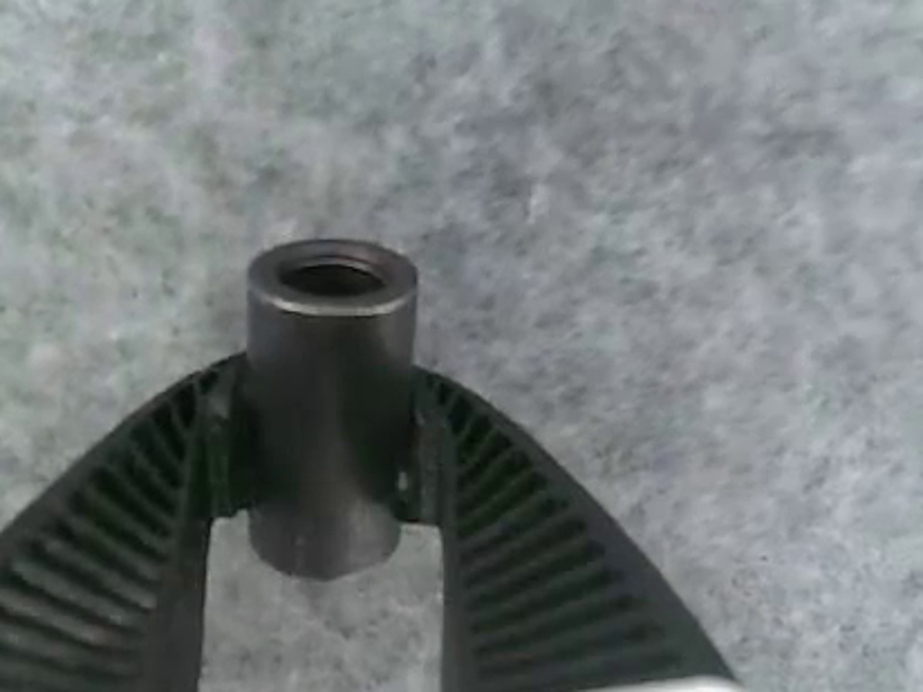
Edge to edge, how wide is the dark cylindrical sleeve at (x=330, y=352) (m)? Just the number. 0.018
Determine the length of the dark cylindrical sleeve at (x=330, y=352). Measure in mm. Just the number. 40
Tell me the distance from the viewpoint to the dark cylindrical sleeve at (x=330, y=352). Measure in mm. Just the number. 108
